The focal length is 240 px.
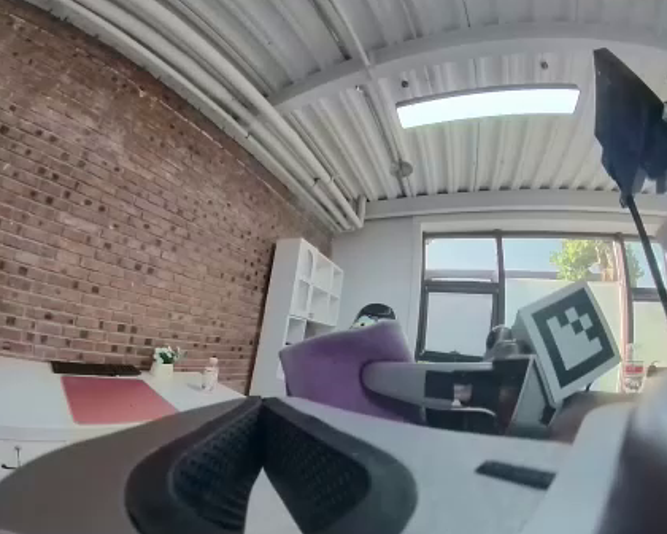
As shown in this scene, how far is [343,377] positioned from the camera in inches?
8.01

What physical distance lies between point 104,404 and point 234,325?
120.9cm

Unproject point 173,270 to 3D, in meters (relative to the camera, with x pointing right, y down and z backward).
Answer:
(-0.950, 0.013, -1.227)

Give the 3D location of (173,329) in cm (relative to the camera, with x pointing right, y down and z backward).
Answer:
(-96.0, 38.8, -121.1)

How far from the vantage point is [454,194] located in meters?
2.920

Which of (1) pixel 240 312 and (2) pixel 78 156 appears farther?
(1) pixel 240 312

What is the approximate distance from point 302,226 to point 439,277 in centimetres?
185.1

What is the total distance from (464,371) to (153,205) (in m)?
1.517

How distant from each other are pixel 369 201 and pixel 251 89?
225.9 cm

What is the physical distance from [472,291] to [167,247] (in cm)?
324.8

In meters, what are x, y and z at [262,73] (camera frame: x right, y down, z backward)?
(-0.438, -1.490, -1.520)

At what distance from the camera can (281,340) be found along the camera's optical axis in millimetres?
1800

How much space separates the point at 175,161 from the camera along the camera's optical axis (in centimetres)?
123.0

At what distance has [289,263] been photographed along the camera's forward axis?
2.008m

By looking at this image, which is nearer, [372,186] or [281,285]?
[281,285]

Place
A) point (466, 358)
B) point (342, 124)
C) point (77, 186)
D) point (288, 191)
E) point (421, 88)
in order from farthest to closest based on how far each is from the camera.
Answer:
1. point (466, 358)
2. point (288, 191)
3. point (342, 124)
4. point (421, 88)
5. point (77, 186)

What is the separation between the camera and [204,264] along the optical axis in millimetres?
1448

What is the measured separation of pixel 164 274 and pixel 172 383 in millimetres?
644

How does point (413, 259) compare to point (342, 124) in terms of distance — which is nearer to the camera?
point (342, 124)

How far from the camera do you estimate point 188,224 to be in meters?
1.333

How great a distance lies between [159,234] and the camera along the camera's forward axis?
114.2cm

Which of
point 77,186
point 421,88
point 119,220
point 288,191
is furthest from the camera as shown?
point 288,191

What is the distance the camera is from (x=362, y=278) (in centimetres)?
307.6
